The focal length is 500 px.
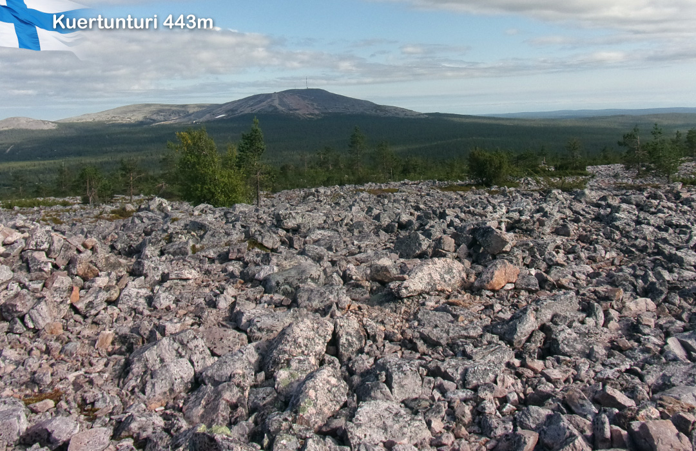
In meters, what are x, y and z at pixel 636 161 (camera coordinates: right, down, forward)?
(34.53, -7.68, 60.06)

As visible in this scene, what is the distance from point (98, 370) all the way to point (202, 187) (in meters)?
27.2

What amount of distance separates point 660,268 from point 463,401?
292 inches

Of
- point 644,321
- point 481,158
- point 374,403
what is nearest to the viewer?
point 374,403

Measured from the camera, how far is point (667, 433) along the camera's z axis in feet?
19.2

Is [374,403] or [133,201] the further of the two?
[133,201]

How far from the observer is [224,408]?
22.4 ft

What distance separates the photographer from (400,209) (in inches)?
824

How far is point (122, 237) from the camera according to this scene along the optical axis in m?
14.3

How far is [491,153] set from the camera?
5900 cm

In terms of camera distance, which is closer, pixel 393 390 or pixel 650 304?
pixel 393 390

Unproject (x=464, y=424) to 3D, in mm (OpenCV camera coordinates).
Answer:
(1508, 2586, 6504)

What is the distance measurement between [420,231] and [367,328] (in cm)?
630

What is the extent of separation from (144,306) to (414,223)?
28.9ft

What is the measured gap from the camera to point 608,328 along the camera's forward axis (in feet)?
29.9

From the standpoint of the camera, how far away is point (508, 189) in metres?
43.6

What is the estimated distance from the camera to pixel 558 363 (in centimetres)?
790

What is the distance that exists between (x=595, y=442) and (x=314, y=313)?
521cm

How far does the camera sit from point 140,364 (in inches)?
306

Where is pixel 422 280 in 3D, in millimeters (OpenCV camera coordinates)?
(1562, 1156, 10523)

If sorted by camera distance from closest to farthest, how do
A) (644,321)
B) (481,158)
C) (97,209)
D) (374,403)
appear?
(374,403)
(644,321)
(97,209)
(481,158)

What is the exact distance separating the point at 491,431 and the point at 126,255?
10.8 m
